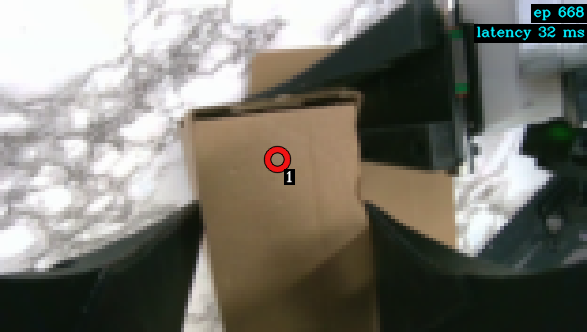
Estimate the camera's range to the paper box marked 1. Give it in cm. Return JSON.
{"answer_cm": 11}

